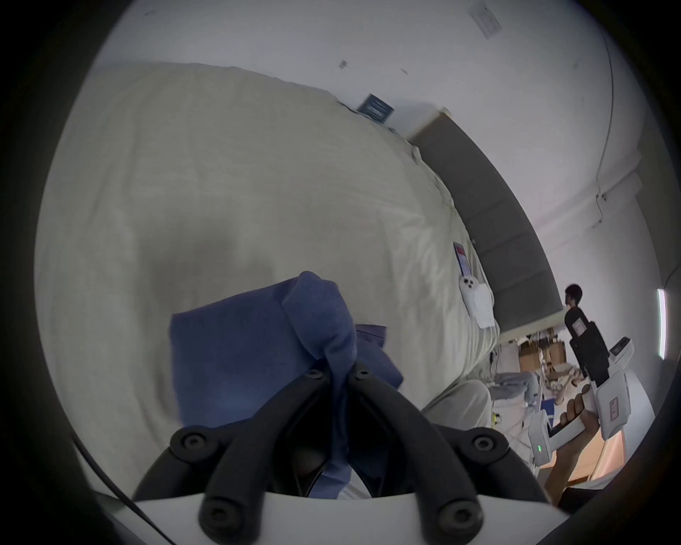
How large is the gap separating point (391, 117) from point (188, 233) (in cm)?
119.1

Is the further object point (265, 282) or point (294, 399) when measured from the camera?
point (265, 282)

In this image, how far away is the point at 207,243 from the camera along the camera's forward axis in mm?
211

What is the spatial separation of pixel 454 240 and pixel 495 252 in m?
0.191

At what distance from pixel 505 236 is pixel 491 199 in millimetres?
169

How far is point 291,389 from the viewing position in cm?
7.6

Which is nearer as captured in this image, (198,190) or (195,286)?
(195,286)

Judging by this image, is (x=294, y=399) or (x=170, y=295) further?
(x=170, y=295)

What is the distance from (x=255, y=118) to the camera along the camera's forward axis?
0.343m

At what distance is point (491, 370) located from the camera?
1.646 meters

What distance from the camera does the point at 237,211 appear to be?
24.8 centimetres

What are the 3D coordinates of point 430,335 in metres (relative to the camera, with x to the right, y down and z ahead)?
(0.193, 0.135, 0.394)

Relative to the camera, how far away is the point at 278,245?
270 mm

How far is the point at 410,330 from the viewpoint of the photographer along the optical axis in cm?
36.3

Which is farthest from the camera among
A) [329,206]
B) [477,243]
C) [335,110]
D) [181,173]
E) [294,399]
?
[477,243]

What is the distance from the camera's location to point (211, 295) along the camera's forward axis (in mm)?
195

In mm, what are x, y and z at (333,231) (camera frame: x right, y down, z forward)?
(-13, -71, 339)

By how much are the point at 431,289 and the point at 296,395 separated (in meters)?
0.449

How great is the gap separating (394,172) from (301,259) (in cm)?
48.8

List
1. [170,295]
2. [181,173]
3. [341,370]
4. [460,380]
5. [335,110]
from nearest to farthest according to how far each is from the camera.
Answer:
[341,370], [170,295], [181,173], [460,380], [335,110]

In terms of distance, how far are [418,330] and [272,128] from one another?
53.6cm

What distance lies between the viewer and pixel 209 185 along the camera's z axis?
9.16 inches

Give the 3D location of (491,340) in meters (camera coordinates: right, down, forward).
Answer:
(0.542, 0.241, 0.567)
